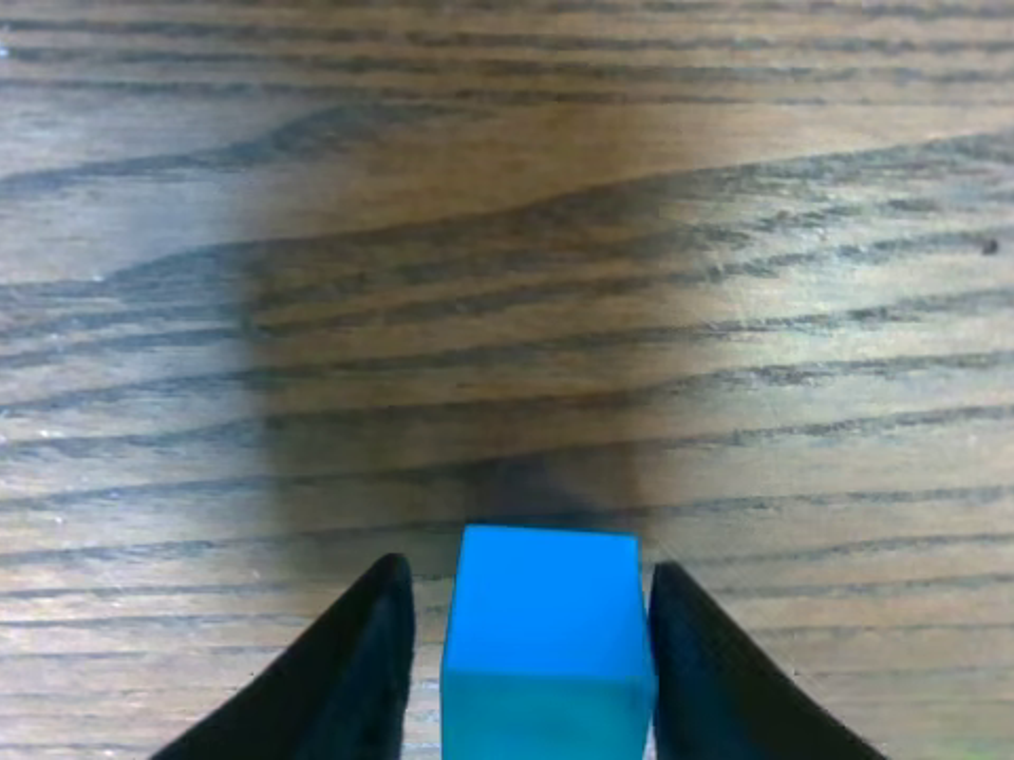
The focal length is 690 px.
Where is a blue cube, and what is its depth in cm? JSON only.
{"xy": [550, 672], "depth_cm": 7.8}
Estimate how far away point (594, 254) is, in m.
0.084
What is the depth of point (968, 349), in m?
0.088
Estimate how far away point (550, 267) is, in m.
0.084
